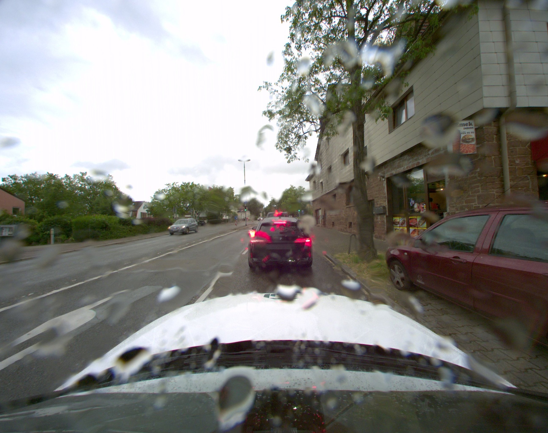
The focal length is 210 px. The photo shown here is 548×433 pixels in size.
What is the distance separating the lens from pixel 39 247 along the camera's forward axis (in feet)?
46.0

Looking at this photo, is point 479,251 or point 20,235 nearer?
point 479,251

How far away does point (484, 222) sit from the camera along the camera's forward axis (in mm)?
2400

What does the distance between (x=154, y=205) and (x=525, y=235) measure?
6269 cm

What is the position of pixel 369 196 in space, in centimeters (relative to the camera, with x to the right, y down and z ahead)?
(515, -101, 1150)

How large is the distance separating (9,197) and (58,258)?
138ft

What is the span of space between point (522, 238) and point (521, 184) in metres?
4.87

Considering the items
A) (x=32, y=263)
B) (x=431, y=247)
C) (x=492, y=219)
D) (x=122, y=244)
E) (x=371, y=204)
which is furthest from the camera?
(x=122, y=244)

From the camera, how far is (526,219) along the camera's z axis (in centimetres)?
208

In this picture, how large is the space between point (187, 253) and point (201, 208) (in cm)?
5183

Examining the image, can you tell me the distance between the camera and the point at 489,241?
228 cm

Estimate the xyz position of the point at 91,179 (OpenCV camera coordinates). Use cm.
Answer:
(-4438, -840, 4888)

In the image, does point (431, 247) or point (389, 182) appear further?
point (389, 182)

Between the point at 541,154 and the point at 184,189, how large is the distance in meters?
60.6

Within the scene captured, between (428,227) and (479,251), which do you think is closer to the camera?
(479,251)

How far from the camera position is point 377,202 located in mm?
10692

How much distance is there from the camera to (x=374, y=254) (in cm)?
615

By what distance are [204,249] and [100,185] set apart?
57.7 m

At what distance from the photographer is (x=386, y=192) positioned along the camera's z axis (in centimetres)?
979

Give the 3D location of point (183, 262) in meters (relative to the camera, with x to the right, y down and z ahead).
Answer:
(-3.28, 1.60, 7.10)

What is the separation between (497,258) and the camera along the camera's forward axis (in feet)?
7.00

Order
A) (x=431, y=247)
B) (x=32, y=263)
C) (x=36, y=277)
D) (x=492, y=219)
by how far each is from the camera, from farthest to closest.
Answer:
(x=32, y=263)
(x=36, y=277)
(x=431, y=247)
(x=492, y=219)

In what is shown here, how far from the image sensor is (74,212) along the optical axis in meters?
34.8
